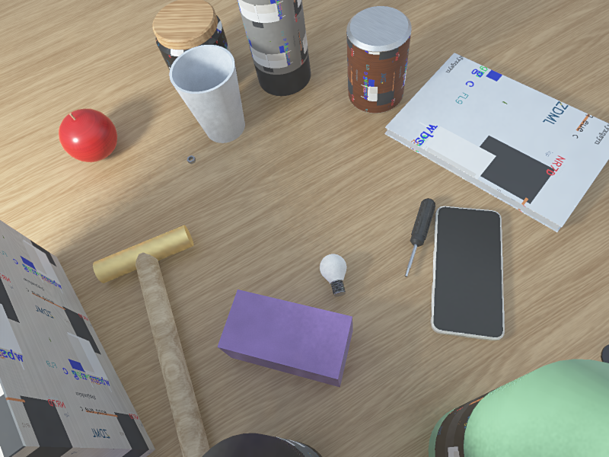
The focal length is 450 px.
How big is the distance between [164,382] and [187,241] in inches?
6.07

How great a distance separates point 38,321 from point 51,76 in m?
0.471

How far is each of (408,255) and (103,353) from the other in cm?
34.7

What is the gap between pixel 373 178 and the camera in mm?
549

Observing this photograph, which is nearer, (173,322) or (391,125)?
(173,322)

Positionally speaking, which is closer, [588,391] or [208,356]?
[588,391]

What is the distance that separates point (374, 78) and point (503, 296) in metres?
0.287

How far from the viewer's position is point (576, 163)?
513 mm

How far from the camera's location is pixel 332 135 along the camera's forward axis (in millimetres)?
585

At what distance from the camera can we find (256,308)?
43.4 centimetres

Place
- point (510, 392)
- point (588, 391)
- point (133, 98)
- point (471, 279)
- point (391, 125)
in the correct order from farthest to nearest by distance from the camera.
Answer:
point (133, 98), point (391, 125), point (471, 279), point (510, 392), point (588, 391)

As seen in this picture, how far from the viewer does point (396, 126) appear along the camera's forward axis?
1.851 ft

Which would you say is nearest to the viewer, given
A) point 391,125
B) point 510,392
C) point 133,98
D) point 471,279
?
point 510,392

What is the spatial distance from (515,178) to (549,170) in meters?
0.040

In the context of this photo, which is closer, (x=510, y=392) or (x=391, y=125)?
(x=510, y=392)

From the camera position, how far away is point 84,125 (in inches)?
21.89

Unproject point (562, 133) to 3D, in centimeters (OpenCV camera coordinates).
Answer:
(30.8, -11.3, 53.3)

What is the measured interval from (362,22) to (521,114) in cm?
22.6

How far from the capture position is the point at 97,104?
0.656 metres

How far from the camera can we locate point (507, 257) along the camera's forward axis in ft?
1.592

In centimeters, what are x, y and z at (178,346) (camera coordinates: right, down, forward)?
(-13.0, 12.2, 46.0)

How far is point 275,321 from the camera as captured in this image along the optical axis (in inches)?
16.80

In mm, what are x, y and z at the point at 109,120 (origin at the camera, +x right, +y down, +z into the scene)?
(-255, -140, 582)
